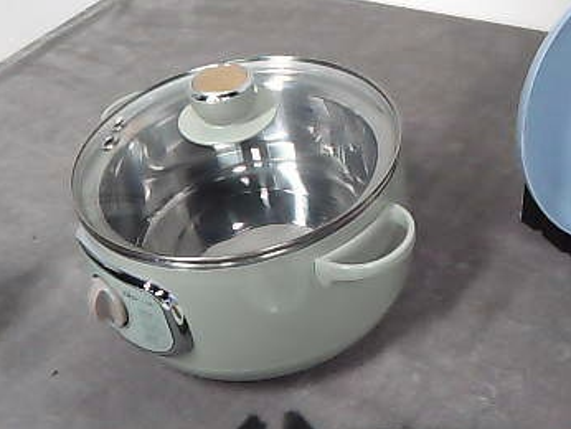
Which is the closer of the two, pixel column 396, row 96 or pixel column 352, row 261?
Answer: pixel column 352, row 261
Length of the straight line joining pixel column 396, row 96 and pixel column 63, row 157 (inches)? Leave out the unit.
Answer: 14.5
Distance of pixel column 528, row 106 from the lens (inches)? Leave out the unit.
Answer: 20.9
Pick the farther one: pixel column 314, row 240 or pixel column 317, row 27.
Answer: pixel column 317, row 27
Any idea how far pixel column 314, row 240 is from pixel column 396, row 363 (inches)? Leave out the unit.
Answer: 5.6
Is it pixel column 396, row 363 or pixel column 63, row 157 that's farther from the camera?
Answer: pixel column 63, row 157
How much distance lies between pixel column 528, row 106 and pixel column 317, row 27, point to point (inches)? Leave out the unit.
Answer: 18.6
